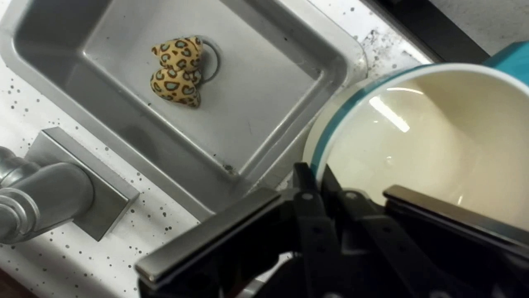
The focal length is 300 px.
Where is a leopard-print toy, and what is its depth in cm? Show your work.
Position in the image: (177, 72)
Edge pixels: (175, 102), (177, 38)
Size in the image = sqrt((177 - 175)**2 + (102 - 38)**2) = 64 px
Real size ~ 6.0 cm
Depth = focal length * real size / size in the image = 300 * 6.0 / 64 = 28.1 cm
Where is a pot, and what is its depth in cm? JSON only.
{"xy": [417, 145], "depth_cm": 20.3}
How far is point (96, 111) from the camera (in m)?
0.273
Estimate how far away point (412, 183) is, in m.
0.208
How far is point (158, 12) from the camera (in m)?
0.315
